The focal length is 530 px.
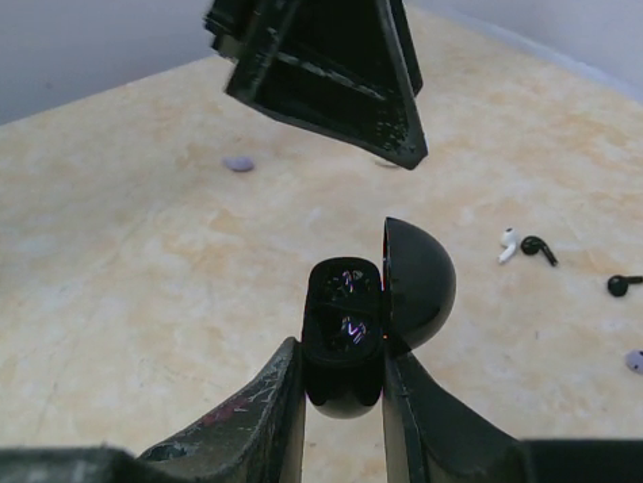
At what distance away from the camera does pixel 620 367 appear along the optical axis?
33.6cm

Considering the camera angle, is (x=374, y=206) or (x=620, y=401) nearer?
(x=620, y=401)

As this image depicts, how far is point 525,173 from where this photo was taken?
1.634 feet

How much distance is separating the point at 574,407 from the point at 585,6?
19.63 inches

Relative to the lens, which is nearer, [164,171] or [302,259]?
[302,259]

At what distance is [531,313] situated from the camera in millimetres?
377

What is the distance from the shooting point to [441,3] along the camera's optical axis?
2.639 ft

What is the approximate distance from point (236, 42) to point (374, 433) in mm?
235

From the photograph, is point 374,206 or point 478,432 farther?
point 374,206

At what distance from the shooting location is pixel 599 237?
0.427m

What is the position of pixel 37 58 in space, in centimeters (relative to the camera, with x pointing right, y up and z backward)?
(-35.0, 22.5, -69.7)

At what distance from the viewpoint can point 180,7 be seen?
757 mm

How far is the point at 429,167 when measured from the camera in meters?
0.518

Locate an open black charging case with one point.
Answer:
(345, 314)

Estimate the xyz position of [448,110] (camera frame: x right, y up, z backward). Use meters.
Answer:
(0.143, 0.146, -0.594)

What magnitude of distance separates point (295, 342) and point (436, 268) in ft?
0.136

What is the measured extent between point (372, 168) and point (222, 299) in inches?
8.02

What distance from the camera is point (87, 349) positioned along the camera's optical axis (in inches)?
15.47
